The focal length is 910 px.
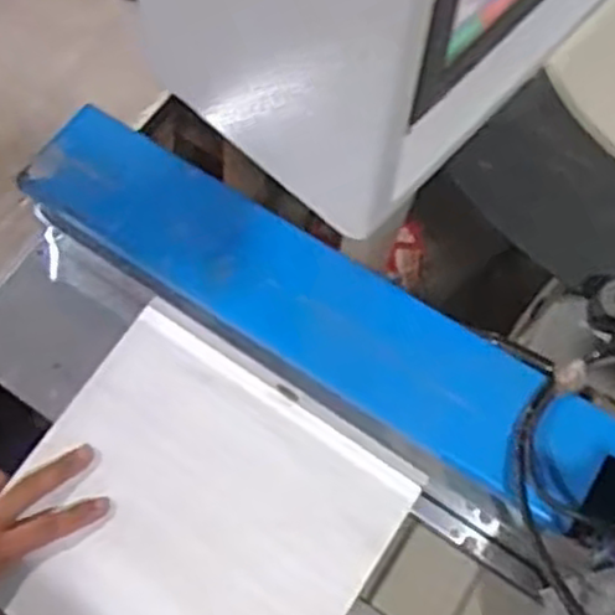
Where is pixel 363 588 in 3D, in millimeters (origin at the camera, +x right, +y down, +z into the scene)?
(44, 223, 740)

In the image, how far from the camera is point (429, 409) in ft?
2.391

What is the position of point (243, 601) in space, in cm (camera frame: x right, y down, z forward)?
(-5.1, 23.1, 72.2)

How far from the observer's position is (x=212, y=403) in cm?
77.3

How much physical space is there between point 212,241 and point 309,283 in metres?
0.088

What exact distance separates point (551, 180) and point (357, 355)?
0.988ft

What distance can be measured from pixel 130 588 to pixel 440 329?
0.319 m

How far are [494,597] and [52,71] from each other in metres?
0.648

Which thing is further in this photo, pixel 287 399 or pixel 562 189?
pixel 562 189

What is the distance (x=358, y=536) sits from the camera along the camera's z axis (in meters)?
0.748

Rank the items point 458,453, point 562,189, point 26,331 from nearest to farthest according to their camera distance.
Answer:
point 458,453 < point 26,331 < point 562,189

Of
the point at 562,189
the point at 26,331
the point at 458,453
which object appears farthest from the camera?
the point at 562,189

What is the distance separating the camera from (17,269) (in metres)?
0.834

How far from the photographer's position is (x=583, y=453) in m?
0.708

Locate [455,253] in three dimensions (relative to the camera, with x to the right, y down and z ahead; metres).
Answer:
(0.281, -0.104, 1.762)

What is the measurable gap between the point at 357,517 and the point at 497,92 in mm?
359

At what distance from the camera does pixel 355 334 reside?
0.739 meters

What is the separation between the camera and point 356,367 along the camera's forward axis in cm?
73.9

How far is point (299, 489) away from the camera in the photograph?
762 millimetres

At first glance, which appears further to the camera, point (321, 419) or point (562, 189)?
point (562, 189)

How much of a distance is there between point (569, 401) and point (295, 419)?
22.0 cm

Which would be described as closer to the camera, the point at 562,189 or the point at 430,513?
the point at 430,513

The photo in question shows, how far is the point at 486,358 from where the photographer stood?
72.7cm
